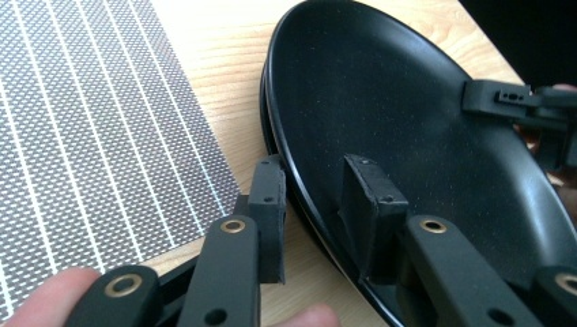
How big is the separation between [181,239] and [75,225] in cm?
3.8

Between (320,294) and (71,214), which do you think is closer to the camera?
(71,214)

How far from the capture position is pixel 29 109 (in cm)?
11.8

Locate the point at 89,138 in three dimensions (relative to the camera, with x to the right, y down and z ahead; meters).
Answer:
(-0.084, -0.010, 0.124)

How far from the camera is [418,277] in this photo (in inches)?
2.64

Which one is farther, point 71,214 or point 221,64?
point 221,64

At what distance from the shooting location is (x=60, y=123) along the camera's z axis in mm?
121

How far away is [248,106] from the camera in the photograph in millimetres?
171

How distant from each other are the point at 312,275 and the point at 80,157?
11.4cm

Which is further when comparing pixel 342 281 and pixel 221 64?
pixel 221 64

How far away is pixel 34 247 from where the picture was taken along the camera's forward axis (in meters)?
0.100

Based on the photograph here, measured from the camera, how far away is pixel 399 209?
0.073 meters

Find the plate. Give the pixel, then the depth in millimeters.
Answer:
[410,123], 196 millimeters

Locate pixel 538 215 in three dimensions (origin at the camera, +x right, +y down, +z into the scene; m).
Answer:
(0.159, 0.034, 0.185)

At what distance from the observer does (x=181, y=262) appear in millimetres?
119

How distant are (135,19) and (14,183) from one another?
4.08 inches

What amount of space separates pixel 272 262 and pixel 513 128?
8.73 inches

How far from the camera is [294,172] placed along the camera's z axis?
94 mm
